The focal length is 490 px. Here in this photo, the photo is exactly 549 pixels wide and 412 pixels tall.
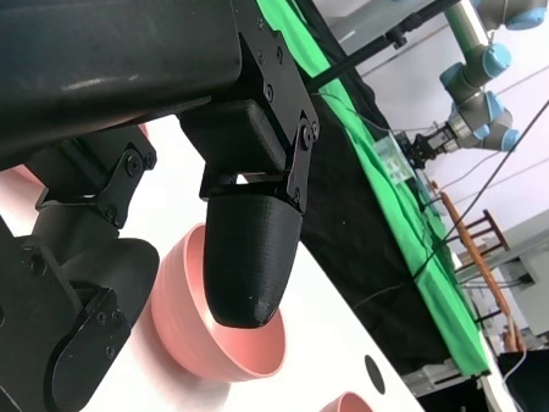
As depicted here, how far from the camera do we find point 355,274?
1071 mm

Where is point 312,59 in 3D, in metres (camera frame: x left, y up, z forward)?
(-0.074, 0.287, 0.948)

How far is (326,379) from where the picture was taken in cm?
52.8

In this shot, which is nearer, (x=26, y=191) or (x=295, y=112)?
(x=295, y=112)

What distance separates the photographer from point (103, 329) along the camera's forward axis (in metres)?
0.099

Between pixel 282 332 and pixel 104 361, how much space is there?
27.7cm

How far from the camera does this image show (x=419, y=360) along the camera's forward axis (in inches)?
45.32

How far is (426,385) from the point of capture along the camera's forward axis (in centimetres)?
117.5

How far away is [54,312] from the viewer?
8.8 cm

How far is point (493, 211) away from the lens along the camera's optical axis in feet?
7.043

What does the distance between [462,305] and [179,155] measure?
3.204ft

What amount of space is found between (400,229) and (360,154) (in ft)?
0.614

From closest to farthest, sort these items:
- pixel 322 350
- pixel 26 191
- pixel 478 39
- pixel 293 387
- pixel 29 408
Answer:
pixel 29 408, pixel 26 191, pixel 293 387, pixel 322 350, pixel 478 39

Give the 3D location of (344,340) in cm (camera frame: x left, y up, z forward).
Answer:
(-9.2, -17.7, 64.0)

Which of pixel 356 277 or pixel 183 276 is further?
pixel 356 277

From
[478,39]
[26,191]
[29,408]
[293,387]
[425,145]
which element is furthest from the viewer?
[425,145]

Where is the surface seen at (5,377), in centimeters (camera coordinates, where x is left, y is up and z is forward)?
(4.5, -2.9, 7.8)

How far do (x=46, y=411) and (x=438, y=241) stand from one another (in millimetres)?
1344

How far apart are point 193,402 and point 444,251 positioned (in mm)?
1209

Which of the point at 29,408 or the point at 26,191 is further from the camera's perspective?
the point at 26,191

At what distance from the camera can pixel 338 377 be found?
56.2 centimetres

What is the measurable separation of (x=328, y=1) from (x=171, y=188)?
159.1 centimetres

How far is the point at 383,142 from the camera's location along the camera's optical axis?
44.67 inches
